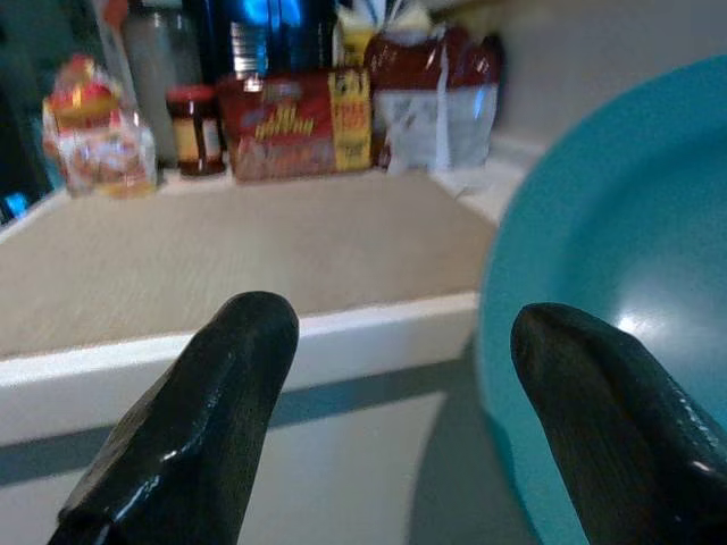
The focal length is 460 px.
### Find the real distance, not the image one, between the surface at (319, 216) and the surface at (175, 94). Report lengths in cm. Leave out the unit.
27.9

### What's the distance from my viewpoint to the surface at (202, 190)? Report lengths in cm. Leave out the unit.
52.0

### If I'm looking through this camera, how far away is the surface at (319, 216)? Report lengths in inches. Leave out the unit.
16.9

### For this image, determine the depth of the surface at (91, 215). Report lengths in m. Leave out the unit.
0.452

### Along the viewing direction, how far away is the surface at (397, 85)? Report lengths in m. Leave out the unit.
0.528

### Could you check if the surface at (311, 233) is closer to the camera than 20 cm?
no

